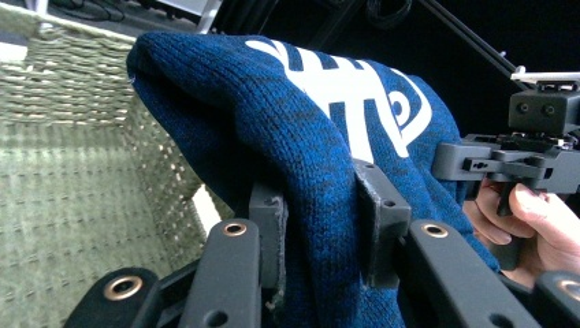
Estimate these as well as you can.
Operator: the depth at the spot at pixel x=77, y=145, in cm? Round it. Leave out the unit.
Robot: 29
